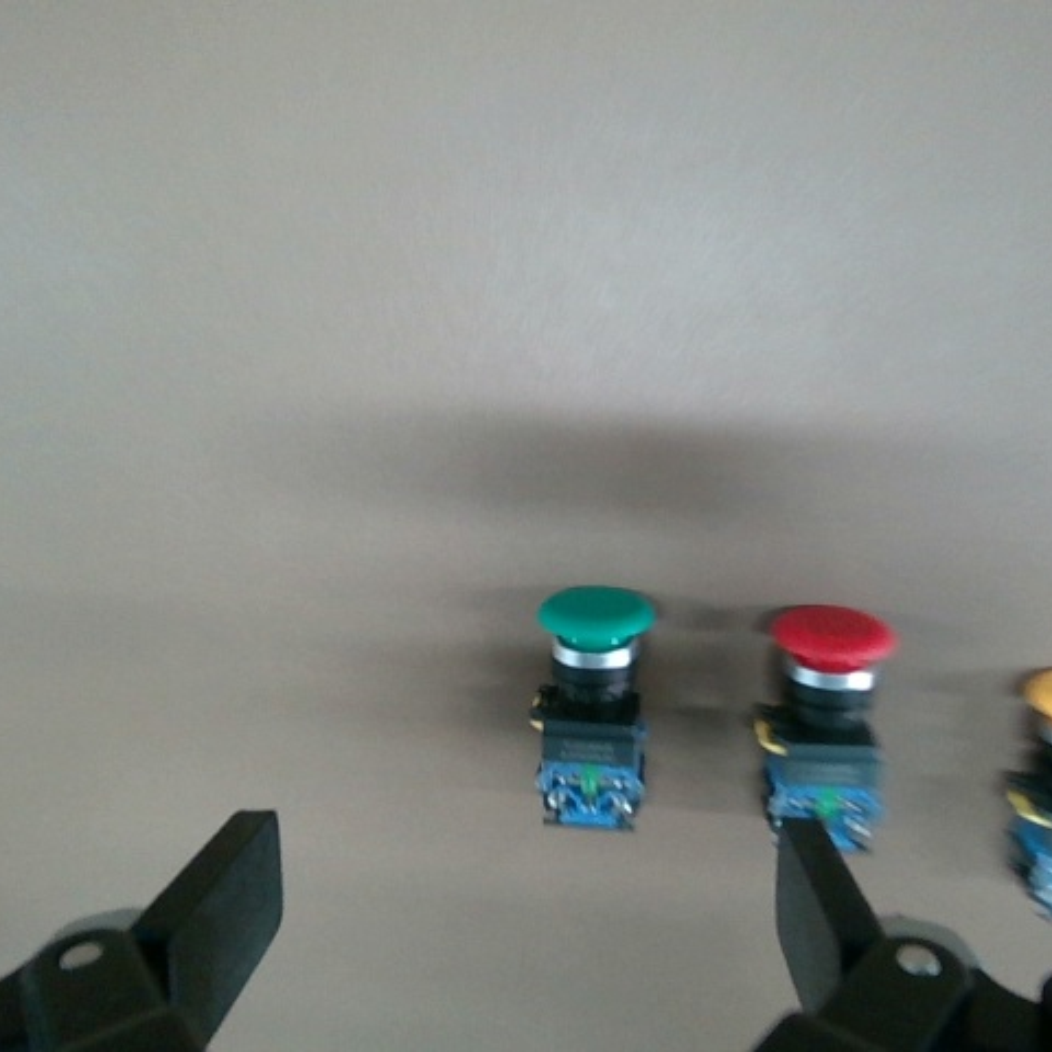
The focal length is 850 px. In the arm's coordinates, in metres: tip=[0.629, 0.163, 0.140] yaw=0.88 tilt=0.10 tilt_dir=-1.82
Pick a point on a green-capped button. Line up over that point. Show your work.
Green-capped button: pixel (595, 619)
Where the gripper would land: (588, 658)
Gap right in the image ~ 0.002 m
Gap up in the image ~ 0.012 m
Image right, in the arm's axes = (cos(yaw), sin(yaw)) = (cos(0.88), sin(0.88)) = (0.637, 0.771)
Image up, in the arm's axes = (-sin(yaw), cos(yaw)) = (-0.771, 0.637)
Move = gap right * image right + gap up * image up = 0.002 * (0.637, 0.771) + 0.012 * (-0.771, 0.637) = (-0.008, 0.009) m
Target = tip + move = (0.629, 0.163) + (-0.008, 0.009) = (0.621, 0.172) m
Distance to move = sqrt((-0.008)**2 + 0.009**2) = 0.012 m
Already lined up (within 0.02 m)? 0.012 < 0.02, so yes
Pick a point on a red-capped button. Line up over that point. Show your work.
Red-capped button: pixel (822, 636)
Where the gripper would land: (588, 658)
Gap right in the image ~ 0.076 m
Gap up in the image ~ 0.006 m
Image right, in the arm's axes = (cos(yaw), sin(yaw)) = (cos(0.88), sin(0.88)) = (0.637, 0.771)
Image up, in the arm's axes = (-sin(yaw), cos(yaw)) = (-0.771, 0.637)
Move = gap right * image right + gap up * image up = 0.076 * (0.637, 0.771) + 0.006 * (-0.771, 0.637) = (0.044, 0.062) m
Target = tip + move = (0.629, 0.163) + (0.044, 0.062) = (0.673, 0.225) m
Distance to move = sqrt(0.044**2 + 0.062**2) = 0.076 m
Already lined up (within 0.02 m)? 0.076 >= 0.02, so no
